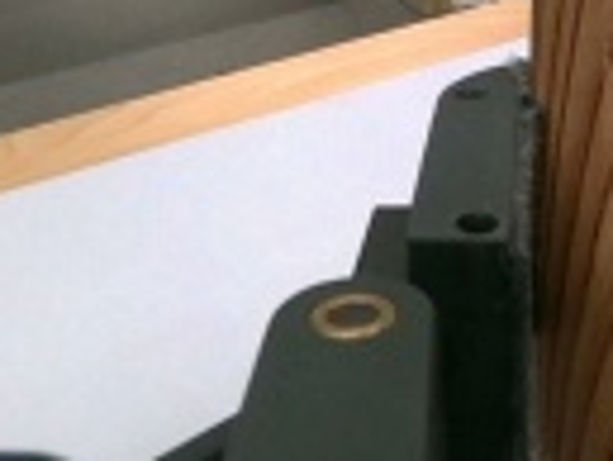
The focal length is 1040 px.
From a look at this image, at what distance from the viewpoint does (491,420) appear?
0.262 feet

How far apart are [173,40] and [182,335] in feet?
4.845

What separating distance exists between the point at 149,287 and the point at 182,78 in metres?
1.332

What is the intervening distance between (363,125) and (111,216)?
127mm

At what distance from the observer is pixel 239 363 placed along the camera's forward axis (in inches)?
15.77

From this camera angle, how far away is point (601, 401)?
0.097 m

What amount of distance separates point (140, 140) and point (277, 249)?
0.124 m

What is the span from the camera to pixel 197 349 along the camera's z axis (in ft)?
1.338

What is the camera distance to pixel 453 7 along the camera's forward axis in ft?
6.181

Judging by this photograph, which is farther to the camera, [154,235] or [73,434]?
[154,235]

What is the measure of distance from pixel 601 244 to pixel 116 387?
0.321 metres

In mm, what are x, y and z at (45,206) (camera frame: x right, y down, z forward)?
(-109, -12, 481)

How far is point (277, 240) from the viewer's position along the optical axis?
455 millimetres

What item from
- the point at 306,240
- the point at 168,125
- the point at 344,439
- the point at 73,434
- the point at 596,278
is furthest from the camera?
the point at 168,125

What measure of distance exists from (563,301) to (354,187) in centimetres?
38.3

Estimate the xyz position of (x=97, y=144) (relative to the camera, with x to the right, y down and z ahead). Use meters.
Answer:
(-0.099, -0.043, 0.539)

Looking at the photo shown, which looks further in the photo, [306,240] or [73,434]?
[306,240]

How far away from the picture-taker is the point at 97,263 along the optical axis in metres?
0.449

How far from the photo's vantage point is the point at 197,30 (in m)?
1.861

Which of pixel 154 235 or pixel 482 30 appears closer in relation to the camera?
pixel 154 235

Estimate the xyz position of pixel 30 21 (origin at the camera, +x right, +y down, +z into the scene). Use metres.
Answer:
(-0.465, -0.366, 1.892)

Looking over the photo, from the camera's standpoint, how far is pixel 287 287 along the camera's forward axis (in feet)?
1.417

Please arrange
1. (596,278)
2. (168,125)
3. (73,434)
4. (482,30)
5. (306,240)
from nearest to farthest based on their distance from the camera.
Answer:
(596,278) → (73,434) → (306,240) → (168,125) → (482,30)
